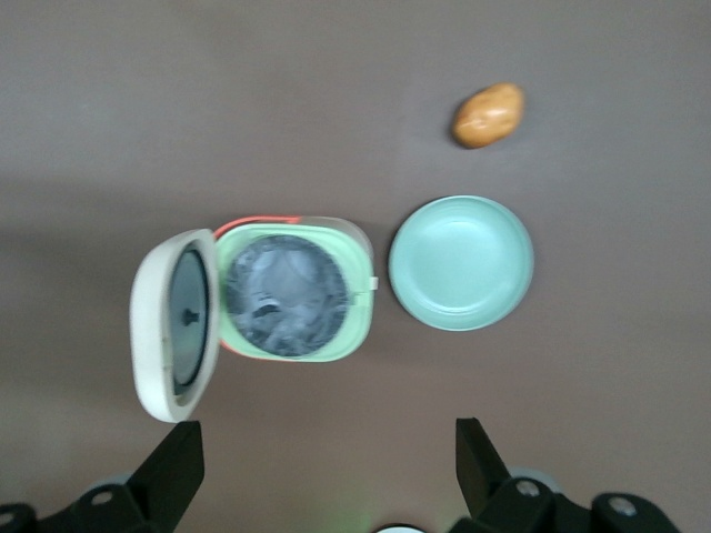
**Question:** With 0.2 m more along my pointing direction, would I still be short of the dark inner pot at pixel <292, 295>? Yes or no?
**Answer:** Yes

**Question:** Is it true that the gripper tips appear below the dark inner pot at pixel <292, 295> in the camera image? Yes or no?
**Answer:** Yes

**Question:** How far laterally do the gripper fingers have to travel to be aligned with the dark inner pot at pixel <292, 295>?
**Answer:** Left 6.6 cm

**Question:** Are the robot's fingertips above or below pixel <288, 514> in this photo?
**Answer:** Above

